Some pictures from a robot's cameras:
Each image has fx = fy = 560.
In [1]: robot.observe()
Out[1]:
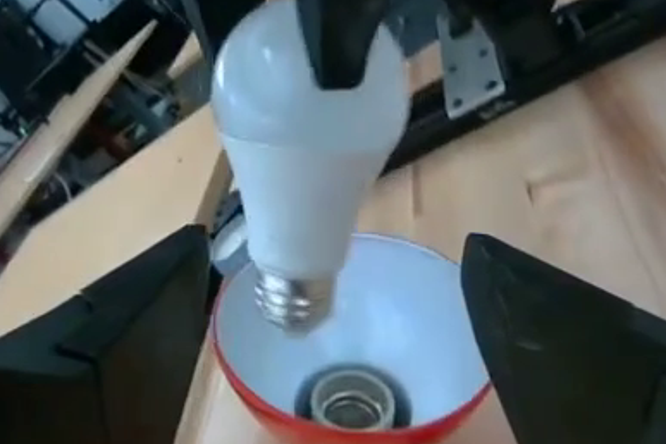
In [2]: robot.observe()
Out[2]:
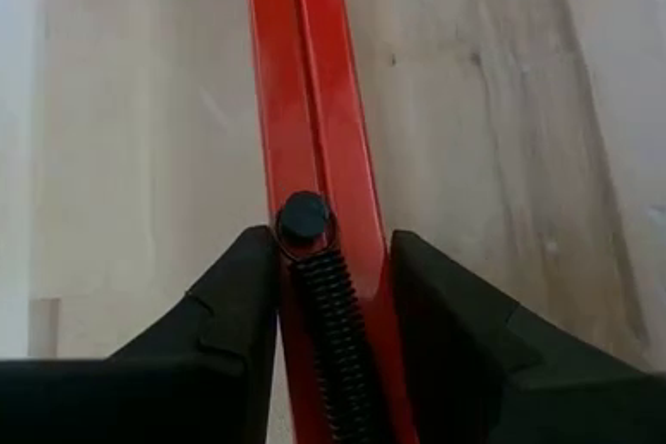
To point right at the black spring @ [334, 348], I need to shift 0.1 inches to the left and 0.1 inches down.
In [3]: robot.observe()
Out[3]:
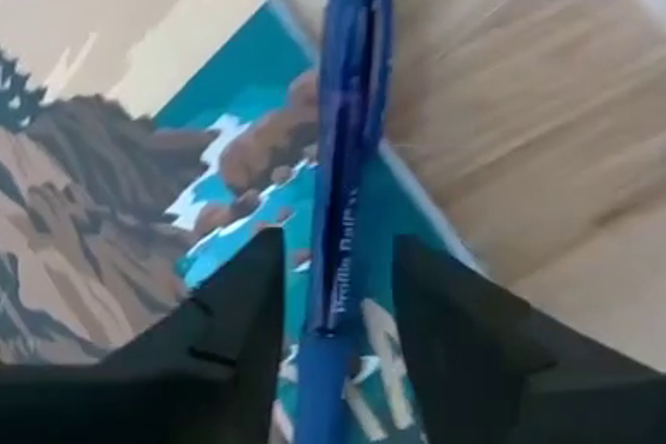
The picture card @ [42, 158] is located 4.7 inches from the end effector's fingertips.
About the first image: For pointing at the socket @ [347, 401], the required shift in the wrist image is down.
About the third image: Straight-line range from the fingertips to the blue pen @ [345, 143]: 1.0 inches.
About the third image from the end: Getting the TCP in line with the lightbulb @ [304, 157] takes 0.2 inches to the left and 0.0 inches up.
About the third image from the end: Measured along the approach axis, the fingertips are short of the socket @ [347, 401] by 5.0 inches.
